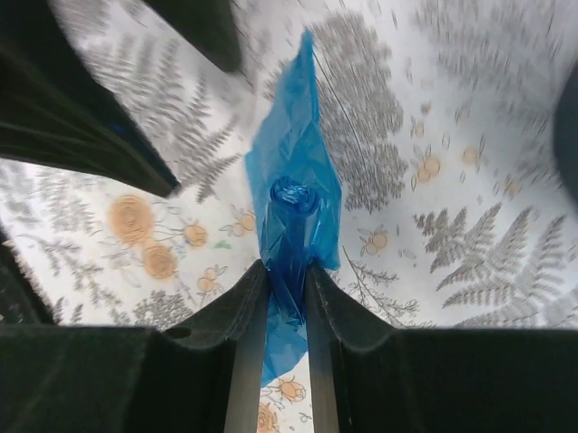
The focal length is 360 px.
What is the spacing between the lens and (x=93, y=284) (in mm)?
298

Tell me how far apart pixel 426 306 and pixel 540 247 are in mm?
80

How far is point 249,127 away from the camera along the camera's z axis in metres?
0.255

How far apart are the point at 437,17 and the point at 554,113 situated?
0.093 metres

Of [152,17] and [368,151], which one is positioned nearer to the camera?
[368,151]

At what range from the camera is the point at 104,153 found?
140 millimetres

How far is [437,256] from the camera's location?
0.780ft

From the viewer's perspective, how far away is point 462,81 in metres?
0.223

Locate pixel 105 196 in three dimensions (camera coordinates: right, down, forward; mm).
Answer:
(-148, -16, 286)

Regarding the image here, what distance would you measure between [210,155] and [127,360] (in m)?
0.243

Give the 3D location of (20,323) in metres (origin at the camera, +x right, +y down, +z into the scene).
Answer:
(-0.247, 0.099, 0.324)

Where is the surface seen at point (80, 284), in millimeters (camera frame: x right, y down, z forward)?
(-178, 58, 301)

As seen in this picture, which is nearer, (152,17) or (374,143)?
(374,143)

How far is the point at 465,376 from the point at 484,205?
0.746 feet

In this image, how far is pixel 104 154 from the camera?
5.53 inches

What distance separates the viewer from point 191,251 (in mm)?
276

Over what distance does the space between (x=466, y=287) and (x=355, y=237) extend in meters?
0.081

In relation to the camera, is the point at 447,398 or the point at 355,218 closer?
the point at 447,398

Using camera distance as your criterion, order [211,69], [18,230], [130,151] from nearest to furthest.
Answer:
1. [130,151]
2. [211,69]
3. [18,230]

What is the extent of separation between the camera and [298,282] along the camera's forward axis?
0.133 meters

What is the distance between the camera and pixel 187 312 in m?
0.282

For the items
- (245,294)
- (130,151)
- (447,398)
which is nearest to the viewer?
(447,398)

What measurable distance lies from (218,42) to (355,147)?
0.107 m
